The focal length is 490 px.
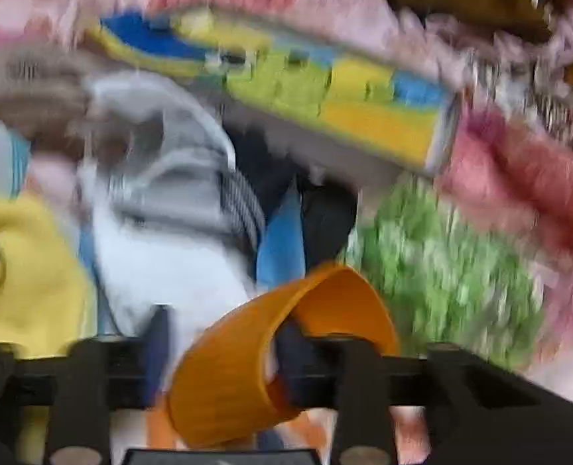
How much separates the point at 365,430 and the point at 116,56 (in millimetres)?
428

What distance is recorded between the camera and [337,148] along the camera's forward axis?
1.208 feet

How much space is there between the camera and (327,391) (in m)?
0.094

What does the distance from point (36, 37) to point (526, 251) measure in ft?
1.590

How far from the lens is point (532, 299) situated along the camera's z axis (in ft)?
0.872

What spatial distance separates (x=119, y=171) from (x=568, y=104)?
1.624 feet

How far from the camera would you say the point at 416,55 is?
642mm

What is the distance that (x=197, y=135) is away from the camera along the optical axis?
225 millimetres

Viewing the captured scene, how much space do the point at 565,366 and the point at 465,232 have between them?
0.111 metres

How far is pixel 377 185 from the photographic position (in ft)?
1.236

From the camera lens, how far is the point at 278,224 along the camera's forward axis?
23.4 centimetres

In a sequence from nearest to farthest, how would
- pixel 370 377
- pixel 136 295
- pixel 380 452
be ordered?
pixel 380 452 → pixel 370 377 → pixel 136 295

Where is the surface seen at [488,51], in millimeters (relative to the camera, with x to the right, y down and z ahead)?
(298, -251, 633)

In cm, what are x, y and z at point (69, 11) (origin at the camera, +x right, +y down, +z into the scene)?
(-23.0, -24.0, 45.8)

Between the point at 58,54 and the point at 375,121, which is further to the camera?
the point at 375,121

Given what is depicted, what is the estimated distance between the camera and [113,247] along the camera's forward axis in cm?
19.9

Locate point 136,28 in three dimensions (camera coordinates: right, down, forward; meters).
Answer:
(-0.163, -0.227, 0.495)

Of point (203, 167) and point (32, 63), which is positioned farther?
point (32, 63)

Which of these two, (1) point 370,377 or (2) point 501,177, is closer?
(1) point 370,377

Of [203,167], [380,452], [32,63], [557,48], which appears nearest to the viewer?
[380,452]

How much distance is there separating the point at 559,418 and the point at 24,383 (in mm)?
90

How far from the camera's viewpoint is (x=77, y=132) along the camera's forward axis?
0.854 feet

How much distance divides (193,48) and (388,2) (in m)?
0.392
